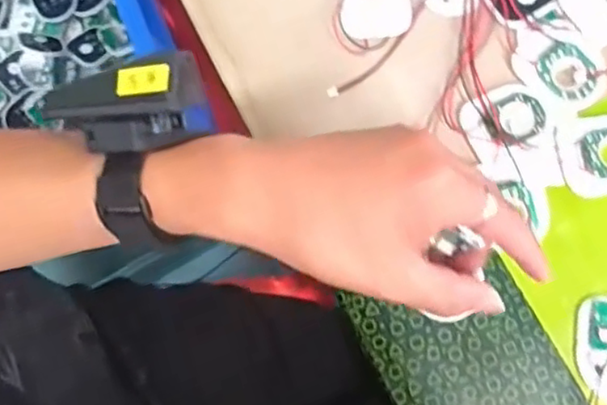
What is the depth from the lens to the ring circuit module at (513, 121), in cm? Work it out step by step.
Edge pixels: (467, 140), (543, 103)
True size across the line of sight ~ 5.5 cm
Size in pixels = sqrt((543 - 467)**2 + (140 - 103)**2) = 85 px
Focal length ~ 650 px
Depth = focal length * true size / size in pixels = 650 * 5.5 / 85 = 42.1 cm
